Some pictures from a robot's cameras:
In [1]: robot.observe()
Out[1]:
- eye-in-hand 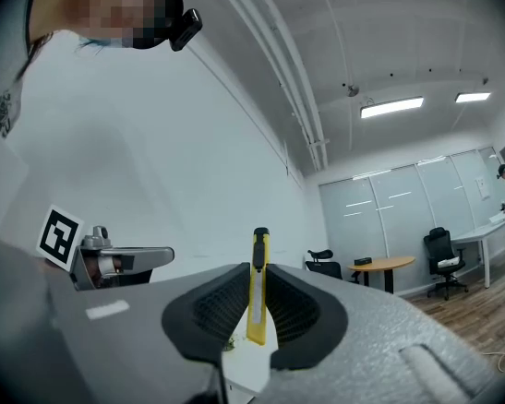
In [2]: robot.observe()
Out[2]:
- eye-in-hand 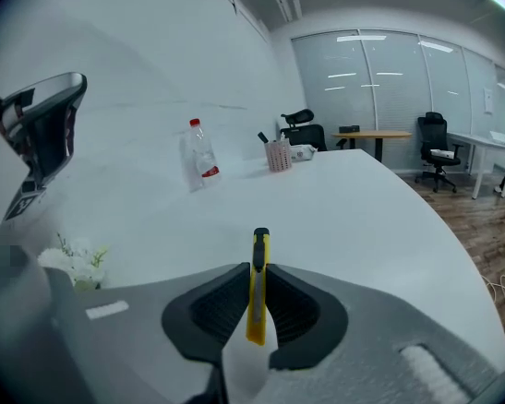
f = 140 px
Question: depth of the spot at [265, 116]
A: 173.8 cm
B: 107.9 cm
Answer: B

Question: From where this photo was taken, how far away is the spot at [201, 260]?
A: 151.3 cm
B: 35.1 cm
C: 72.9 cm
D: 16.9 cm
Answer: D

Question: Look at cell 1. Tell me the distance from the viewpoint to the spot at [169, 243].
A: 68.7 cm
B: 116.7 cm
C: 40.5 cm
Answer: C

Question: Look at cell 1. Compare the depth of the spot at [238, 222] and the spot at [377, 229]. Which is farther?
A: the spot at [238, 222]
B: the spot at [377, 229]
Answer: B

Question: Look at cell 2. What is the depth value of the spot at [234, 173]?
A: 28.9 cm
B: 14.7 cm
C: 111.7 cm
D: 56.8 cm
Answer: D

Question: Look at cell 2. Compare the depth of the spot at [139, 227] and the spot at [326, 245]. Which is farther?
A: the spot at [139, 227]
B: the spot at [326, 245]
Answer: A

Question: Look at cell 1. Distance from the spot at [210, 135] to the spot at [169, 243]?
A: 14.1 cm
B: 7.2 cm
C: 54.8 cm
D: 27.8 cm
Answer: C

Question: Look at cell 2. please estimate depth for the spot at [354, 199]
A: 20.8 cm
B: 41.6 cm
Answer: A

